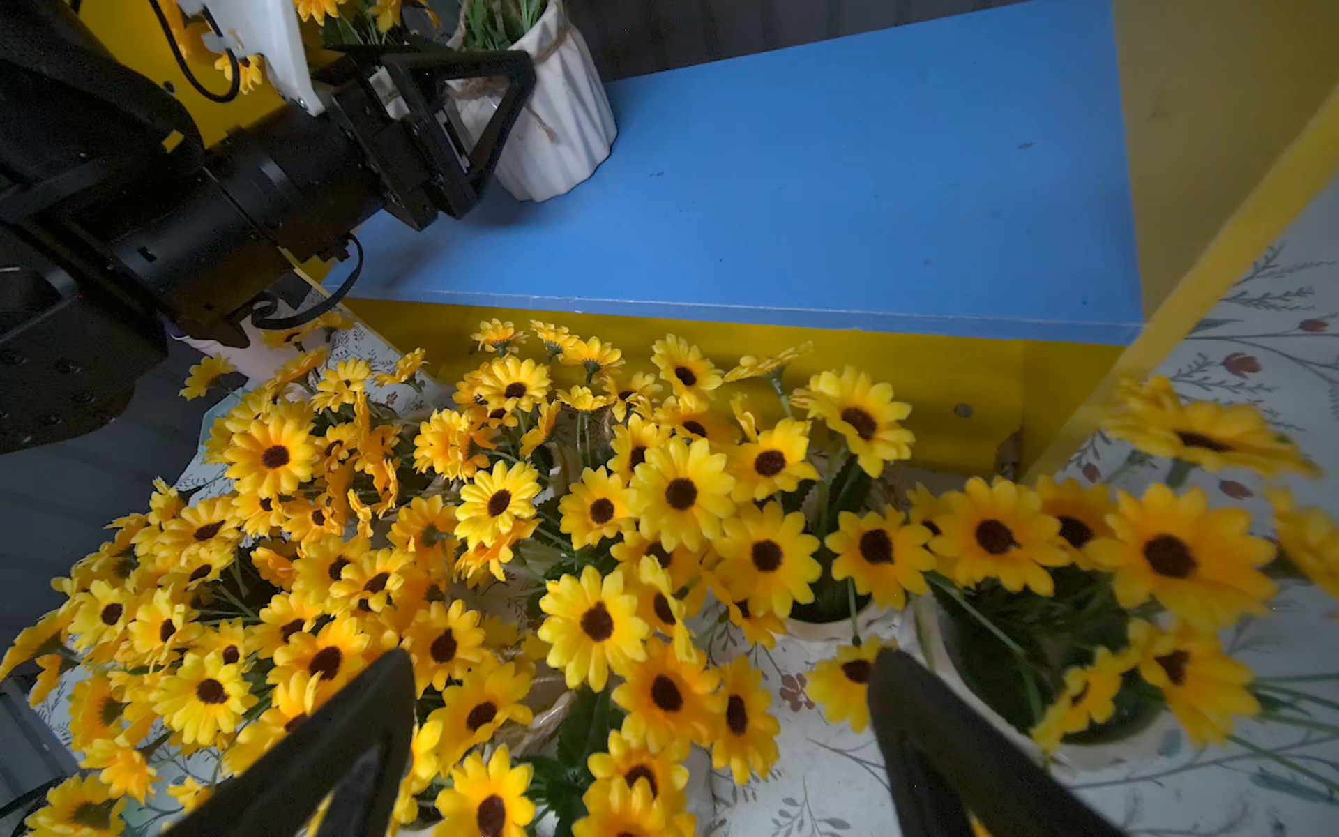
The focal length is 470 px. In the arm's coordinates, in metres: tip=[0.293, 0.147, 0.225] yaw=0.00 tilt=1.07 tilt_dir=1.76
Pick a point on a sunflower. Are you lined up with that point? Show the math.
Sunflower: pixel (1183, 553)
Going straight down, the gripper lands at: (730, 705)
Error right in the picture ≈ 0.133 m
Error up in the picture ≈ 0.032 m
Picture right, in the arm's axes = (cos(yaw), sin(yaw)) = (cos(0.00), sin(0.00)) = (1.000, 0.000)
Picture up, in the arm's axes = (-sin(yaw), cos(yaw)) = (0.000, 1.000)
Move = error right × picture right + error up × picture up = 0.133 × (1.000, 0.000) + 0.032 × (0.000, 1.000) = (0.133, 0.032) m
New position = tip + move = (0.293, 0.147) + (0.133, 0.032) = (0.426, 0.179) m
Length of the move = √(0.133² + 0.032²) = 0.137 m
Lined up (within 0.02 m)? 0.137 ≥ 0.02, so no
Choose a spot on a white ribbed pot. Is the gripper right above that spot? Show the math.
White ribbed pot: pixel (565, 132)
Going straight down, the gripper lands at: (730, 705)
Error right in the picture ≈ -0.069 m
Error up in the picture ≈ 0.284 m
Picture right, in the arm's axes = (cos(yaw), sin(yaw)) = (cos(0.00), sin(0.00)) = (1.000, 0.000)
Picture up, in the arm's axes = (-sin(yaw), cos(yaw)) = (0.000, 1.000)
Move = error right × picture right + error up × picture up = -0.069 × (1.000, 0.000) + 0.284 × (0.000, 1.000) = (-0.069, 0.284) m
New position = tip + move = (0.293, 0.147) + (-0.069, 0.284) = (0.224, 0.431) m
Length of the move = √((-0.069)² + 0.284²) = 0.292 m
Lined up (within 0.02 m)? 0.292 ≥ 0.02, so no
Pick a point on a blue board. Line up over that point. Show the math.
Blue board: pixel (881, 181)
Going straight down, the gripper lands at: (730, 705)
Error right in the picture ≈ 0.096 m
Error up in the picture ≈ 0.205 m
Picture right, in the arm's axes = (cos(yaw), sin(yaw)) = (cos(0.00), sin(0.00)) = (1.000, 0.000)
Picture up, in the arm's axes = (-sin(yaw), cos(yaw)) = (0.000, 1.000)
Move = error right × picture right + error up × picture up = 0.096 × (1.000, 0.000) + 0.205 × (0.000, 1.000) = (0.096, 0.205) m
New position = tip + move = (0.293, 0.147) + (0.096, 0.205) = (0.389, 0.352) m
Length of the move = √(0.096² + 0.205²) = 0.226 m
Lined up before the move (within 0.02 m)? 0.226 ≥ 0.02, so no
